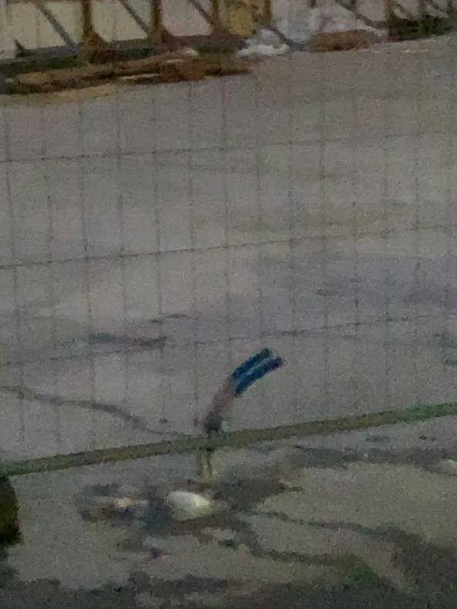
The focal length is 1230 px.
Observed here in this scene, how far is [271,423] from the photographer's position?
4.26 m

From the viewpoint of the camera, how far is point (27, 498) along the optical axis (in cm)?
367

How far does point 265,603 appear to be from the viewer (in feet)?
10.1

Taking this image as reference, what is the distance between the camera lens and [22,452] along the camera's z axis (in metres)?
3.98

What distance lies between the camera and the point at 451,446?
4.06m
